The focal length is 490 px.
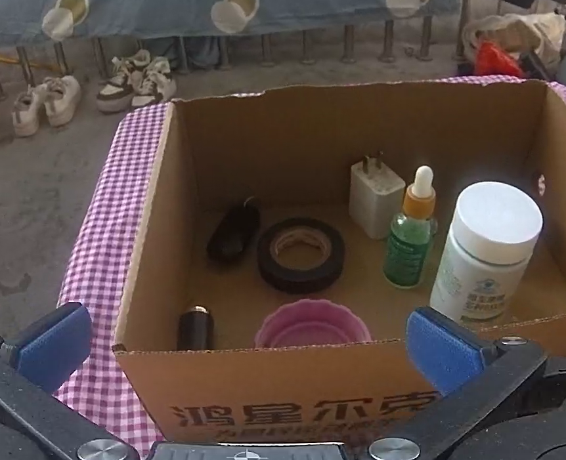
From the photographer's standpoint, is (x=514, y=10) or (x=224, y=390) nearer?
(x=224, y=390)

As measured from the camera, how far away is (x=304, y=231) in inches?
14.37

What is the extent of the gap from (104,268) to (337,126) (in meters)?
0.21

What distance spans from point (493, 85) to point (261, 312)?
23.6 centimetres

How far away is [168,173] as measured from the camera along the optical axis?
0.29 meters

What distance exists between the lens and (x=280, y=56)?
1.58 m

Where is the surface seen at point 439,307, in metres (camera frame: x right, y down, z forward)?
(0.094, 0.047, 0.284)

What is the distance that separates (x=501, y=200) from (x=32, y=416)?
0.24 meters

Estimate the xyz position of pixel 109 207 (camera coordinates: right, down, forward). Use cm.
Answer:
(-15.1, -1.8, 41.4)

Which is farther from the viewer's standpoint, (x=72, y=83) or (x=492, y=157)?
(x=72, y=83)

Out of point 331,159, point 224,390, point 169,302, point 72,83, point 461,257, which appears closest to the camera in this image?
point 224,390

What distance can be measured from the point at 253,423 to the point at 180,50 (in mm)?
1451

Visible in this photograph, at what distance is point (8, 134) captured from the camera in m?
1.33

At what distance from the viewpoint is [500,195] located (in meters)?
0.25

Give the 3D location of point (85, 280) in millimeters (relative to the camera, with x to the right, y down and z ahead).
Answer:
(-148, 40, 351)

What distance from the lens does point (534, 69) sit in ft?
2.97

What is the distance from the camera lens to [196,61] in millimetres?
1532

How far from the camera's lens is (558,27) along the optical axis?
4.356ft

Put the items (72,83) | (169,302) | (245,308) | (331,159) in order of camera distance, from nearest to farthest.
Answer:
(169,302)
(245,308)
(331,159)
(72,83)

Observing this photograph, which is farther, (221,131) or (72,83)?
(72,83)

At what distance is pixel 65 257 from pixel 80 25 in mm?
808

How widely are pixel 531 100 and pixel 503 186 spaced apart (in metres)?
0.14

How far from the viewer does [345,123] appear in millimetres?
355
